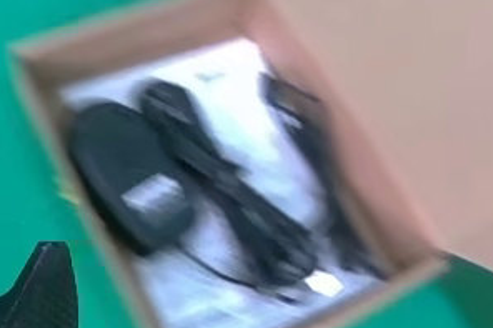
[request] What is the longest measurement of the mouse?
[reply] ~103 mm
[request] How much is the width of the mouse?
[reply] ~55 mm
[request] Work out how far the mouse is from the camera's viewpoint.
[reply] ~447 mm
